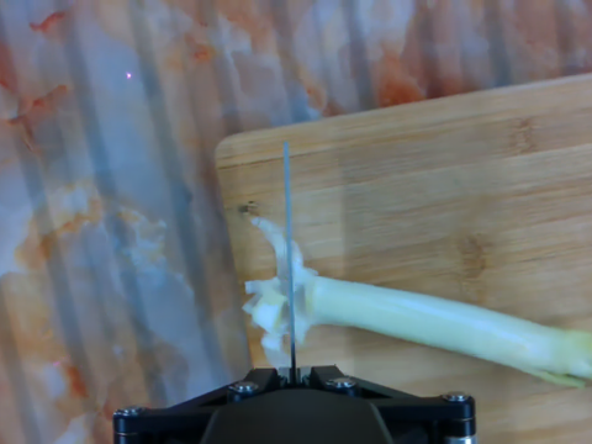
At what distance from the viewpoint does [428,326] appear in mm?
313

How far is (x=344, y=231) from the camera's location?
319 millimetres

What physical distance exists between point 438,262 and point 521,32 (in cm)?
14.2

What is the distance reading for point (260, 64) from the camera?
0.327m

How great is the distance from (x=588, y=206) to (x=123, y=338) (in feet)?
0.935

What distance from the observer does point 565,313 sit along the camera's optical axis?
325 mm

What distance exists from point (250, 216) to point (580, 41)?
0.713 ft

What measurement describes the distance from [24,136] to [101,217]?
0.064 metres

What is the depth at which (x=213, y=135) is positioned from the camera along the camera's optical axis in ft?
1.083

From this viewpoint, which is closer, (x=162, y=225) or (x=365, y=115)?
(x=365, y=115)

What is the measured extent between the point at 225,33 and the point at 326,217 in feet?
0.398

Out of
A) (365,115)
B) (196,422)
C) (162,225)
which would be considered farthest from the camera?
(162,225)

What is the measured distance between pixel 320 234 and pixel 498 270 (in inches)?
4.16

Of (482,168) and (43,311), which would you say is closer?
(482,168)

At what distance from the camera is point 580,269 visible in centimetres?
32.2

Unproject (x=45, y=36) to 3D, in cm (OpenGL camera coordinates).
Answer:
(-14.4, 10.6, -32.3)

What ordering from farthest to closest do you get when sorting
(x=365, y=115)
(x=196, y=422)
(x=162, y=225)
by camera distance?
1. (x=162, y=225)
2. (x=365, y=115)
3. (x=196, y=422)

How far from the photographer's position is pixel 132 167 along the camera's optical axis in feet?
1.087

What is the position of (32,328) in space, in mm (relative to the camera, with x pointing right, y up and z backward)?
(-160, -65, -340)

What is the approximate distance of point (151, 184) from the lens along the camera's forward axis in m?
0.333

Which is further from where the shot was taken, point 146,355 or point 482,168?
point 146,355

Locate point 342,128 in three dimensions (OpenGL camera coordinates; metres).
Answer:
(0.026, 0.053, -0.315)

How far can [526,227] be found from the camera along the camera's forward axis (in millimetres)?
320
